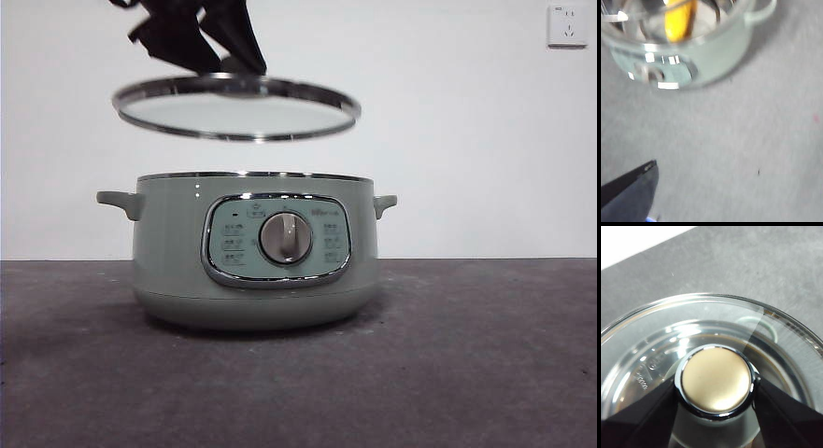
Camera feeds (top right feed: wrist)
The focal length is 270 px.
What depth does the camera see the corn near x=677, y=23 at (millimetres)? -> about 441 mm
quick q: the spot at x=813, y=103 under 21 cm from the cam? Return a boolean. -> false
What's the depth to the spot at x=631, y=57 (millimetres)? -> about 367 mm
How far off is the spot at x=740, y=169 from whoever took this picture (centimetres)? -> about 41.9 cm
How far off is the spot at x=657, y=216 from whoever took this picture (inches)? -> about 16.0 in
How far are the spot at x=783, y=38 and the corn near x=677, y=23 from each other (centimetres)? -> about 19.2 cm
